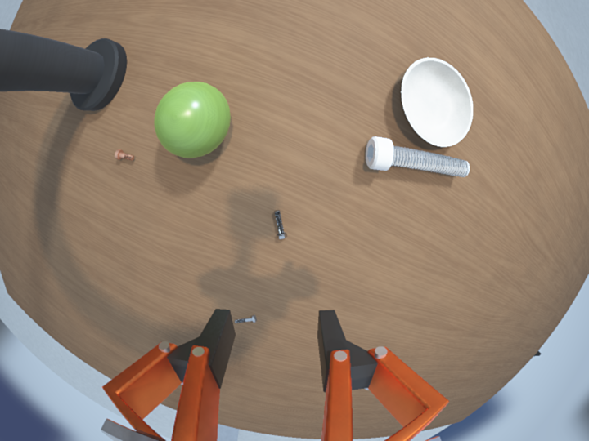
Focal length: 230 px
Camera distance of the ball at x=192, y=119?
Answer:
Roughly 14.6 centimetres.
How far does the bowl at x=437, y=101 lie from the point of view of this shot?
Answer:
The camera is 19.5 centimetres from the bowl at x=437, y=101.
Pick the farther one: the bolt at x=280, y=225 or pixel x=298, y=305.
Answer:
Looks like pixel x=298, y=305.
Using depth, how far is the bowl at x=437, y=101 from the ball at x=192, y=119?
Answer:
About 23.8 centimetres apart.
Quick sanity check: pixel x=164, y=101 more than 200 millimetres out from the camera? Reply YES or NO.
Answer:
NO
